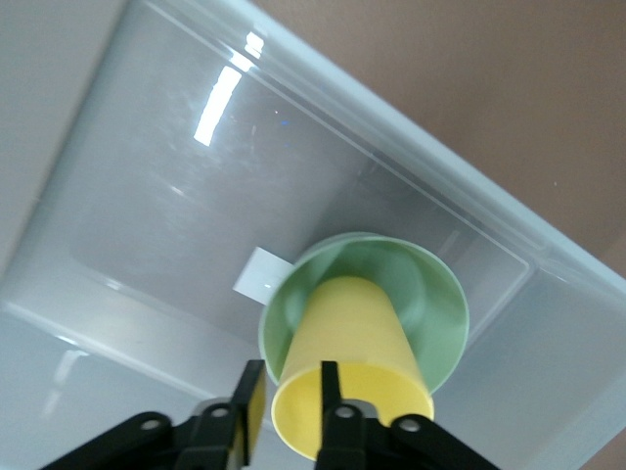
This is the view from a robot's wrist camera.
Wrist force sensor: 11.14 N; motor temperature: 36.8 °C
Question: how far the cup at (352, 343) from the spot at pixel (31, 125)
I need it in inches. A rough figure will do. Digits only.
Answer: 8

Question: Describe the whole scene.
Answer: A black gripper reaches over a translucent plastic bin, with its fingers at the rim of a yellow cup. The yellow cup sits partly inside a pale green cup or bowl, and a small white square lies beside it. A brown surface shows beyond the bin's edge.

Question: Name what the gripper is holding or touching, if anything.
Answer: The yellow cup, by its rim

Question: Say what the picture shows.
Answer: The picture shows a black gripper at a yellow cup that sits partly inside a pale green container in a translucent plastic bin.

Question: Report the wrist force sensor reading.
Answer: 11.14 N

